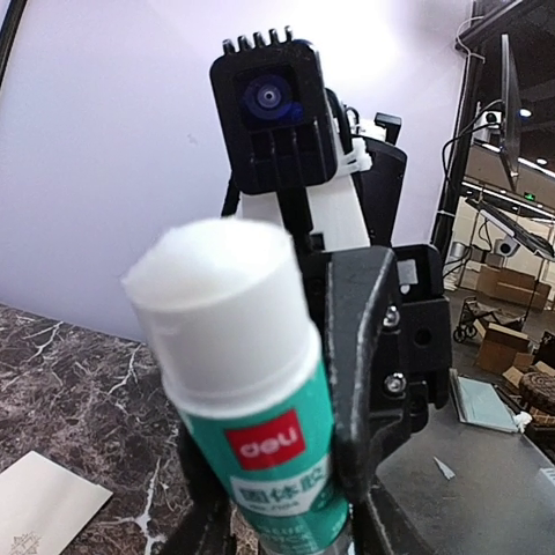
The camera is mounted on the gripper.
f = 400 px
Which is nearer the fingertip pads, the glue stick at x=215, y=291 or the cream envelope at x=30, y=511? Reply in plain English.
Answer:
The glue stick is the closer one.
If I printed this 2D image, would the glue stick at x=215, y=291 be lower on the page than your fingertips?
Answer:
No.
